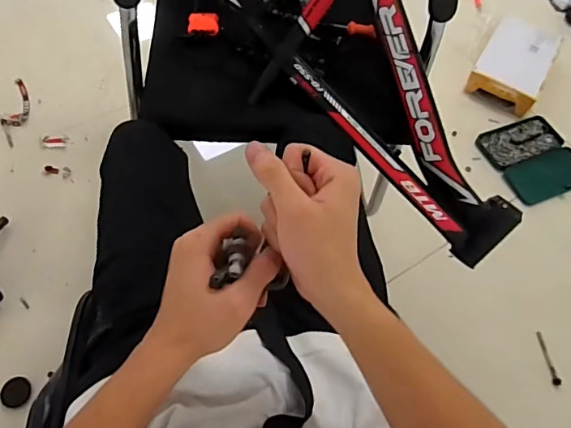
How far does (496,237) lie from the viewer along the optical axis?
79.5 cm

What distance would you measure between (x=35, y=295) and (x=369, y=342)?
0.925m

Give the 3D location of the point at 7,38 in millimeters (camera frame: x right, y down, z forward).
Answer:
(-814, -516, 1334)

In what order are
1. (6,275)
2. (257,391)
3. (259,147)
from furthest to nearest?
(6,275) → (257,391) → (259,147)

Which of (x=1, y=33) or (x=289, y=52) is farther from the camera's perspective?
(x=1, y=33)

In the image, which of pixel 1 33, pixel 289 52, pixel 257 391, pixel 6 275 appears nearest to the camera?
pixel 257 391

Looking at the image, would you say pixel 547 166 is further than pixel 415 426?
Yes

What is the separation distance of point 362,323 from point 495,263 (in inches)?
37.69

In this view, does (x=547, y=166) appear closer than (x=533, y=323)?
No

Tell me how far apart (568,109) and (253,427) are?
4.864 feet

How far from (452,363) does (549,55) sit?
0.982 metres

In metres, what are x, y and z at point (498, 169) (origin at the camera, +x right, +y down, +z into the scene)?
(0.580, -0.129, 1.356)

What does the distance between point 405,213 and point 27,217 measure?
916mm

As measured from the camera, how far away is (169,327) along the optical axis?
0.353 meters

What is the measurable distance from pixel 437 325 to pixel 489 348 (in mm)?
119

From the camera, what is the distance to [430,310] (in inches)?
48.23

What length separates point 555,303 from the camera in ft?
3.899

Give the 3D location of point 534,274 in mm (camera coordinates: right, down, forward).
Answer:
(586, 136, 1197)

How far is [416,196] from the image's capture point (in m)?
0.803

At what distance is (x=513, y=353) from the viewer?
3.833 feet

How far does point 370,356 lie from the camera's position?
0.364 meters

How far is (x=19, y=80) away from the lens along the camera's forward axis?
50.98 inches

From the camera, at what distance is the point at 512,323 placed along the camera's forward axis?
1.174 m
